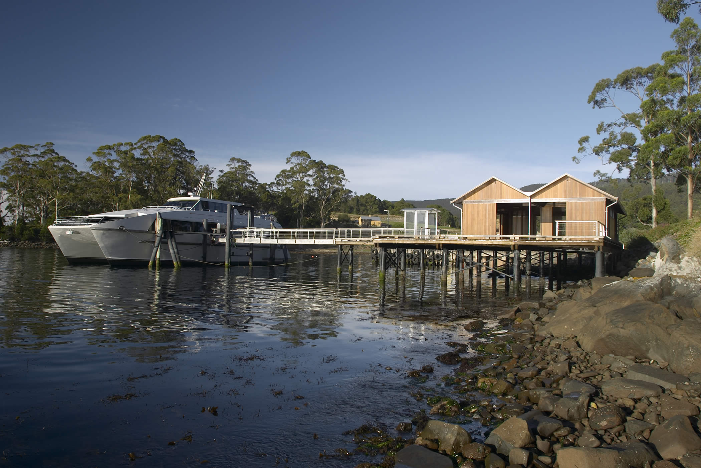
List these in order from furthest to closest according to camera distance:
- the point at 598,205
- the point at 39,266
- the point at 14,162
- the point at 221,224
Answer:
1. the point at 14,162
2. the point at 221,224
3. the point at 39,266
4. the point at 598,205

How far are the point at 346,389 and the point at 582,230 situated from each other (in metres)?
20.5

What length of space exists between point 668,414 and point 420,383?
4.41m

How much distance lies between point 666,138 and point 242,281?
3358 cm

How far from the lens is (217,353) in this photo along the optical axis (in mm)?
11664

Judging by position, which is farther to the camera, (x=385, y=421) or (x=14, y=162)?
(x=14, y=162)

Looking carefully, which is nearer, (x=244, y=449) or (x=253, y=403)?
(x=244, y=449)

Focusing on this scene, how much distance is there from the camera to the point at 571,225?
80.9ft

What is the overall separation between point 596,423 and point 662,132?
127 feet

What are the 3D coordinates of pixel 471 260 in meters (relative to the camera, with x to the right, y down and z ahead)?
(7.15, 1.55, 25.73)

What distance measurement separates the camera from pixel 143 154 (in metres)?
70.4

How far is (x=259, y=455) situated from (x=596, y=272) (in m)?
19.9

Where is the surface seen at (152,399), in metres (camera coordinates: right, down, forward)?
(-3.80, 3.17, 8.36)

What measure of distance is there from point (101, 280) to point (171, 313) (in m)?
12.8

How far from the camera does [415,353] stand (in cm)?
1202

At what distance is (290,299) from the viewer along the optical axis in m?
22.6

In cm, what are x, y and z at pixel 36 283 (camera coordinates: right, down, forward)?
(-1763, 280, 2445)

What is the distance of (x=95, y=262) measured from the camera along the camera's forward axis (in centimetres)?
3738

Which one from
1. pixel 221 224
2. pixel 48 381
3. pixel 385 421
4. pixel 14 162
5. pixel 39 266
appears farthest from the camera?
pixel 14 162

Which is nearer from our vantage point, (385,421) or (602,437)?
(602,437)

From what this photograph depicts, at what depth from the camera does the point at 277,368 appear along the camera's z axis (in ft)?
34.4

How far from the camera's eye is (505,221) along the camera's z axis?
30156mm

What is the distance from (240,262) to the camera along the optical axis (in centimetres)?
4528
